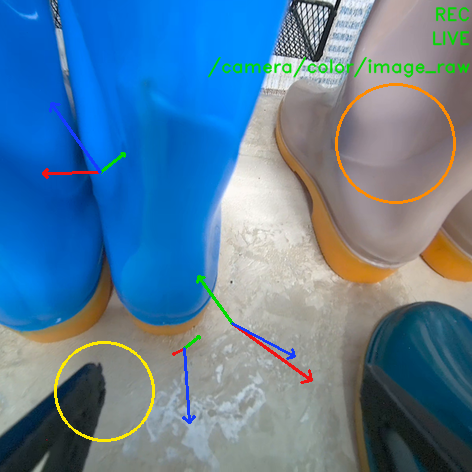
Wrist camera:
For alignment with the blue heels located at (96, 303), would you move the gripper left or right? left
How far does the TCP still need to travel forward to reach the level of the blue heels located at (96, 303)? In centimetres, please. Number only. 6.1
